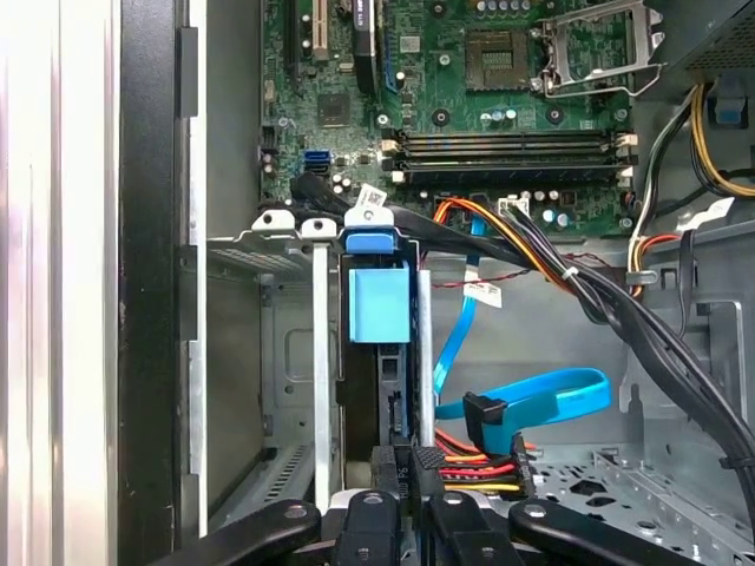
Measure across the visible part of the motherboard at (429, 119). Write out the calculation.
Physical size ~ 24.3 cm
Opposite edges: (263, 119), (631, 119)
Size in pixels = 631 - 263 = 368 px
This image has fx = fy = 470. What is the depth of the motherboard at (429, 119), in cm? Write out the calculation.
Depth = focal length * physical size / size in pixels = 470 * 24.3 / 368 = 31.0 cm
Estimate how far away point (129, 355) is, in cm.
15.0
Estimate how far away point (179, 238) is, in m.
0.15
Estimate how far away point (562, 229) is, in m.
0.30
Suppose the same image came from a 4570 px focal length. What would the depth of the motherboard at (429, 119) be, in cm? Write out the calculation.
Depth = focal length * physical size / size in pixels = 4570 * 24.3 / 368 = 301.8 cm
